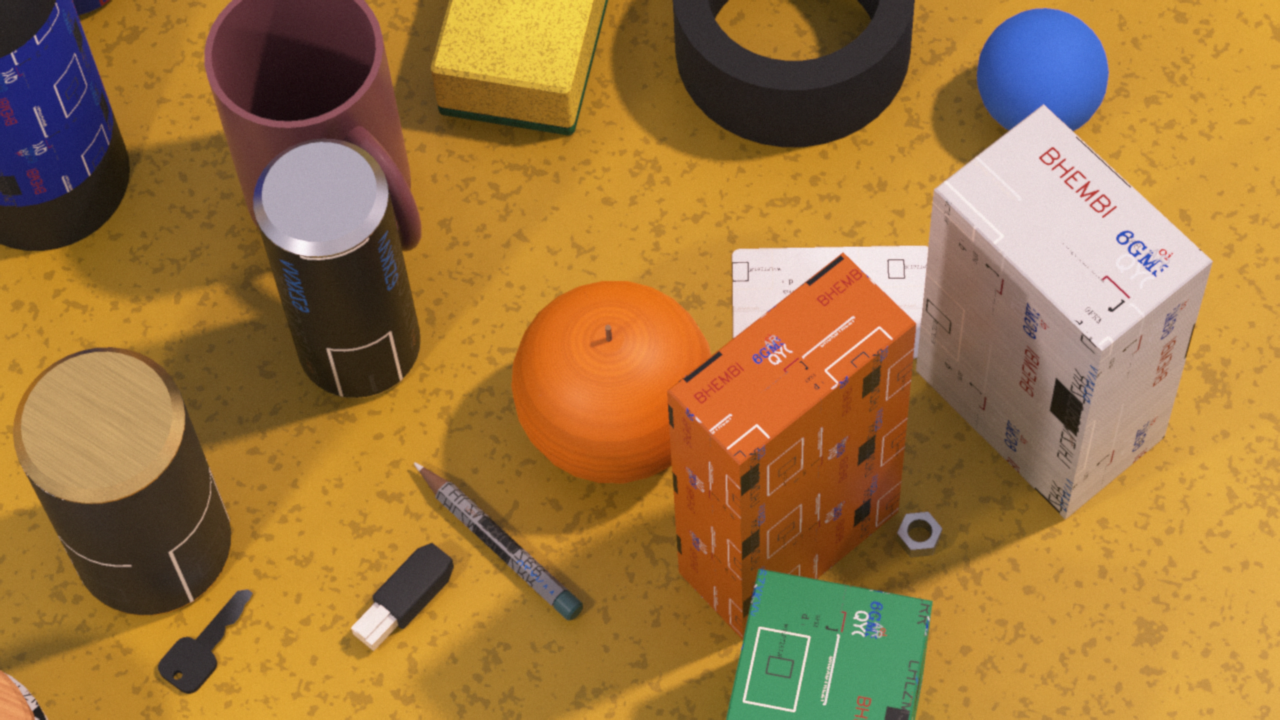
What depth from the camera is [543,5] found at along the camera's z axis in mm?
1337

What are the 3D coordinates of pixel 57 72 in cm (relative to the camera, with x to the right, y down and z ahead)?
(-23.7, -11.7, 123.7)

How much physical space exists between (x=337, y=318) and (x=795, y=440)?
218 millimetres

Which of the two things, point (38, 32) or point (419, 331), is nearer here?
point (38, 32)

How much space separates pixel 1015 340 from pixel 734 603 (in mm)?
154

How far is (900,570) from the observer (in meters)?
1.252

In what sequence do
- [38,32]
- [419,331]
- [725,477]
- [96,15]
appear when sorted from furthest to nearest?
[96,15] → [419,331] → [38,32] → [725,477]

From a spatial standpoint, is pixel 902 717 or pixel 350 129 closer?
pixel 902 717

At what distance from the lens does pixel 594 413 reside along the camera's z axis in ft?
3.985

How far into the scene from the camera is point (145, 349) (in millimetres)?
1311

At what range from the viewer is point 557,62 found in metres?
1.324

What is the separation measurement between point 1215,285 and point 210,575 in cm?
44.3

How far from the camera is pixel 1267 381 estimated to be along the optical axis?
128.5 centimetres

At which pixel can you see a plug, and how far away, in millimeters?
(404, 594), 1241 millimeters

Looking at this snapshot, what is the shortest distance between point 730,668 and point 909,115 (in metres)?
0.273

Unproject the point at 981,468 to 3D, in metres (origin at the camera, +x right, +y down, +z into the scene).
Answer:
(0.143, 0.045, 1.272)

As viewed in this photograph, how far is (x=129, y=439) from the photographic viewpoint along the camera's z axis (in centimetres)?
115.7

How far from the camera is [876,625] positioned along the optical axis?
3.775ft
